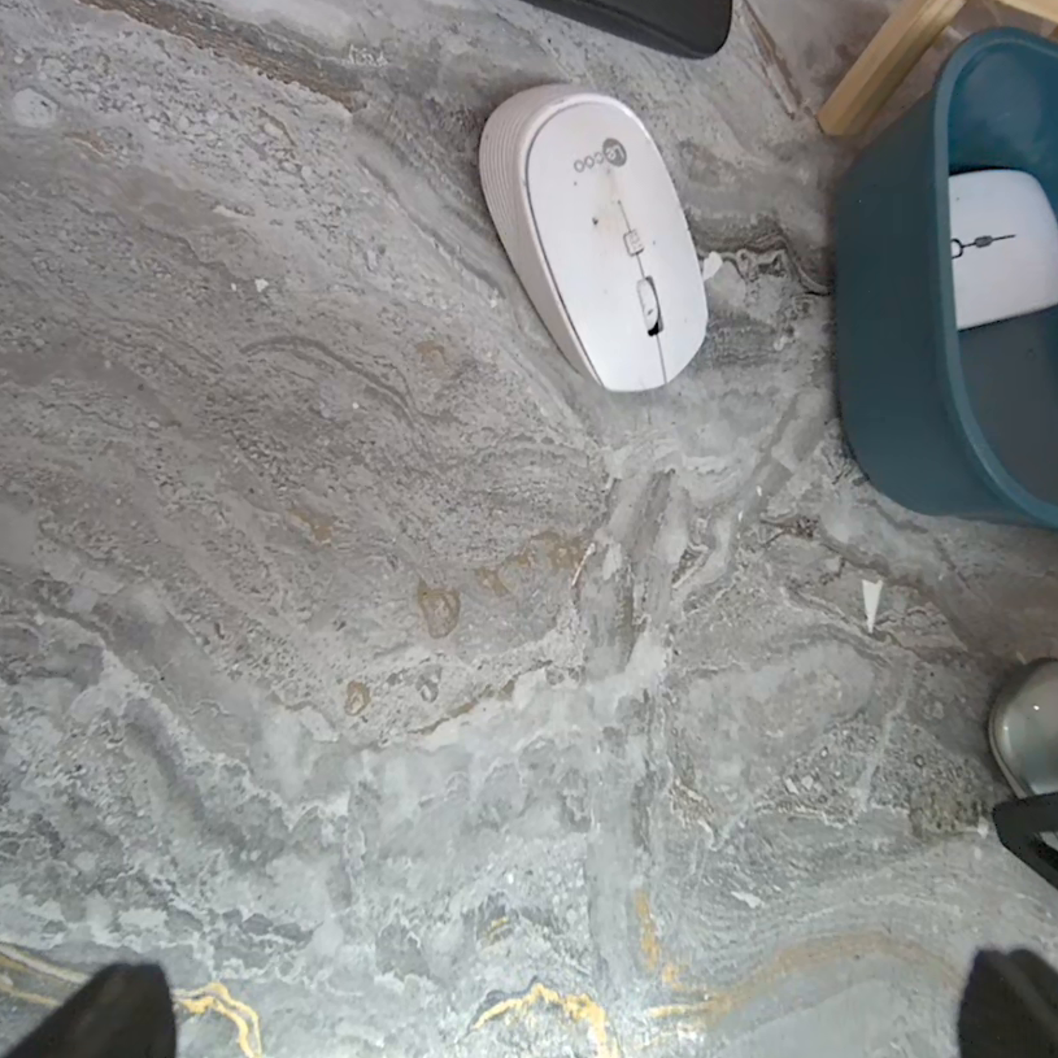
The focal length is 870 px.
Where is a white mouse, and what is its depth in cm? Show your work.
Location: (584, 205)
Opposite edges: (518, 271), (678, 200)
Size in the image = sqrt((678 - 518)^2 + (271 - 200)^2) = 175 px
Physical size: about 5.7 cm
Distance = focal length * physical size / size in the image = 870 * 5.7 / 175 = 28.3 cm
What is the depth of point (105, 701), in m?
0.22
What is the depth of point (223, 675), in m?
0.23
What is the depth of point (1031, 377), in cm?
37.1
